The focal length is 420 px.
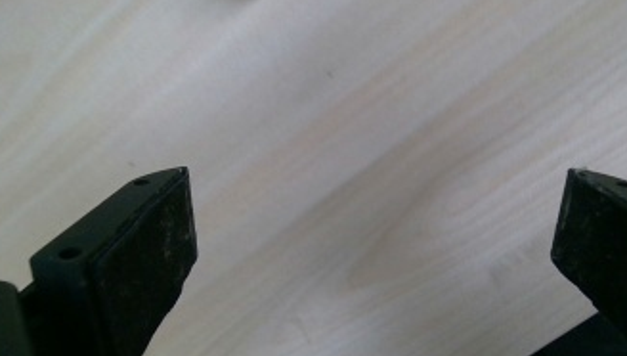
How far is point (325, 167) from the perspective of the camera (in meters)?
0.181

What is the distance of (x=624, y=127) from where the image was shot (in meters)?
0.160

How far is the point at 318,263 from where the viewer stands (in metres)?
0.185

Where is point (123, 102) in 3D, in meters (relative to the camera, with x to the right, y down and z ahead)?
(-0.085, -0.034, 0.193)

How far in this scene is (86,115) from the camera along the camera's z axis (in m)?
0.197

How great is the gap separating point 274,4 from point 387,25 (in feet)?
0.160

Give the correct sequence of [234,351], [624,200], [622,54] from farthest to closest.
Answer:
[234,351], [622,54], [624,200]

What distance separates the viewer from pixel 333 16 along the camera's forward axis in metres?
0.175

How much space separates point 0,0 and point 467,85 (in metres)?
0.210

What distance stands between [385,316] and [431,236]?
1.64 inches

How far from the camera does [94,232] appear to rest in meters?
0.072

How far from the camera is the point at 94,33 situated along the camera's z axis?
0.634 ft

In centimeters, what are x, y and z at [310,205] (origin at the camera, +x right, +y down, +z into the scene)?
(-0.1, 1.2, 18.3)

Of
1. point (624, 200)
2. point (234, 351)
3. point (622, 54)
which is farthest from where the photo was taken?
point (234, 351)

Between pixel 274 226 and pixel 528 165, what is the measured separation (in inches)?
4.42

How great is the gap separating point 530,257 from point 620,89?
0.078 metres

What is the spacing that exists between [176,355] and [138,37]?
0.480 feet

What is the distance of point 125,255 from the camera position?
0.073m

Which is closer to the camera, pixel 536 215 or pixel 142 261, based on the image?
pixel 142 261

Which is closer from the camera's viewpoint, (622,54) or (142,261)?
(142,261)

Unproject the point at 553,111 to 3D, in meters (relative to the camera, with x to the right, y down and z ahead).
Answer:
(0.099, -0.027, 0.164)

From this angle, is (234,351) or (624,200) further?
(234,351)

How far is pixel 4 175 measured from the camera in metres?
0.206
